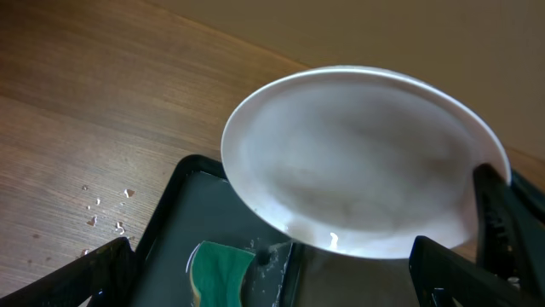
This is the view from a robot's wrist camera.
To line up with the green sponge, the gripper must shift left.
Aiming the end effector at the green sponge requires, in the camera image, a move down.
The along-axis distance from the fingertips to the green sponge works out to 18.0 centimeters.
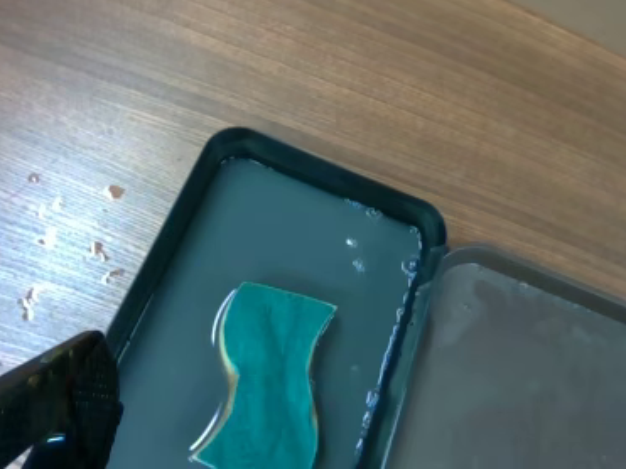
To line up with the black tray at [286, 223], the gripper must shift left.
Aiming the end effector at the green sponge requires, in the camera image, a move down.
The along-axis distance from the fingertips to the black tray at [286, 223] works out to 28.2 centimeters.
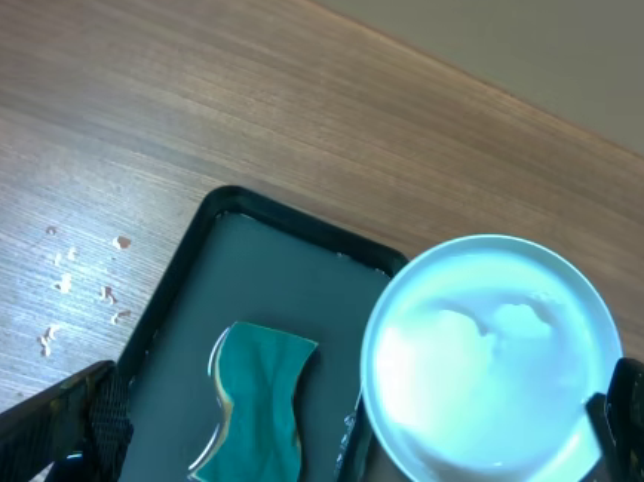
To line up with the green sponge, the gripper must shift left.
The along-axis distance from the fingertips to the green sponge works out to 20.8 centimeters.
